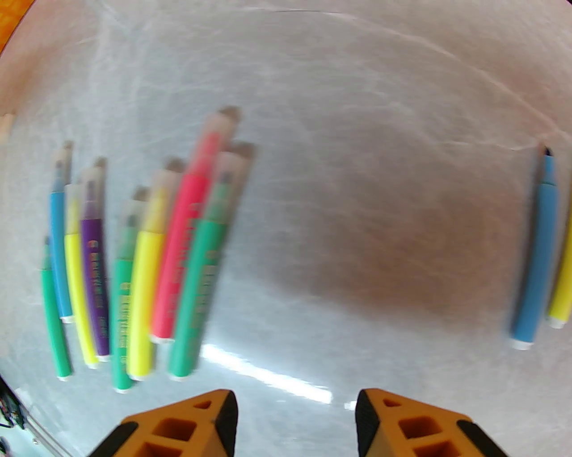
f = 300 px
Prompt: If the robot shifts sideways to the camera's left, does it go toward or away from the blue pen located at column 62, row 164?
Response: Toward

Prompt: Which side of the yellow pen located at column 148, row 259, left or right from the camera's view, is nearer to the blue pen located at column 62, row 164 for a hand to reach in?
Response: Left

